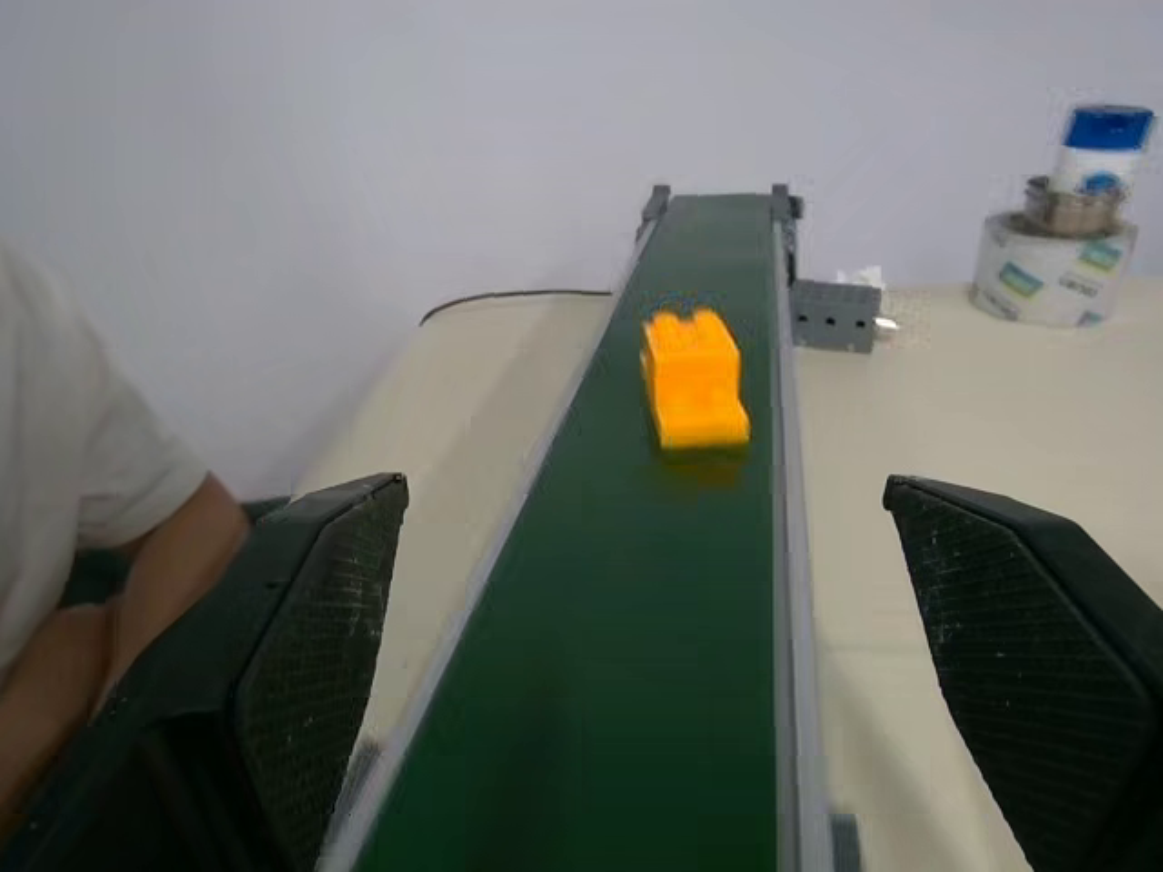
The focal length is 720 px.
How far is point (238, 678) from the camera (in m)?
0.057
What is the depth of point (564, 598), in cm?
18.3
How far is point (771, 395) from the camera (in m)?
0.264
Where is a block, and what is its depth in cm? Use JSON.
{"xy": [691, 376], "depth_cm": 24.6}
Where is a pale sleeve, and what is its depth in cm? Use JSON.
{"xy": [82, 493], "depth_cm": 54.8}
